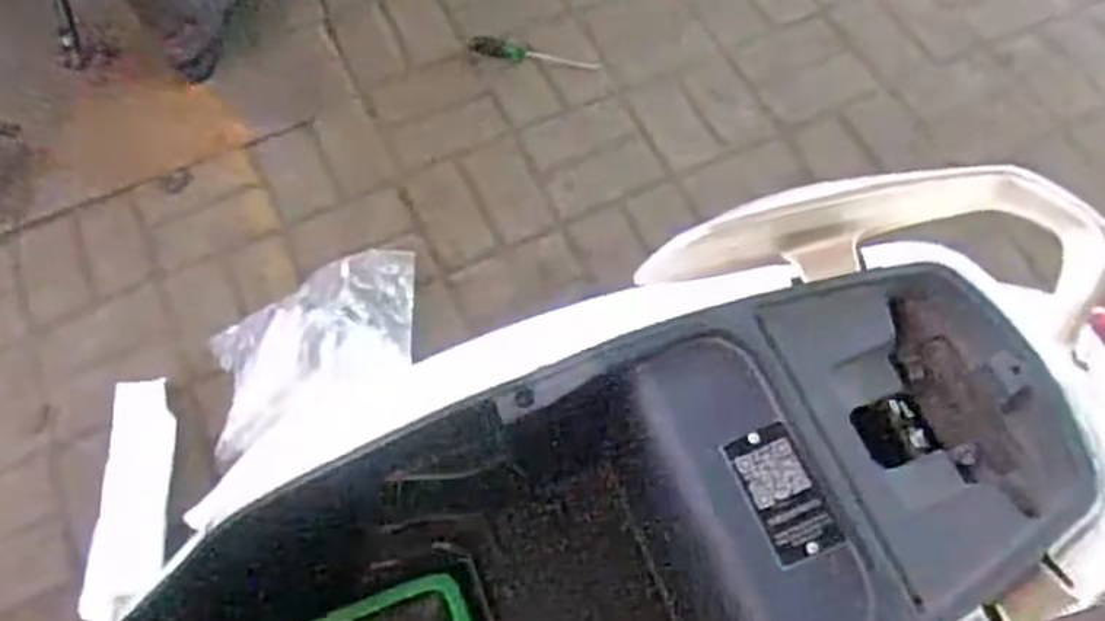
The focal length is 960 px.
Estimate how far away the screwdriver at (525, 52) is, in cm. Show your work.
Edge pixels: (467, 43), (601, 67)
Physical span across the view ≈ 25.1 cm
Span in the image = sqrt((601 - 467)^2 + (67 - 43)^2) = 136 px
Depth = focal length * physical span / span in the image = 960 * 25.1 / 136 = 177.2 cm
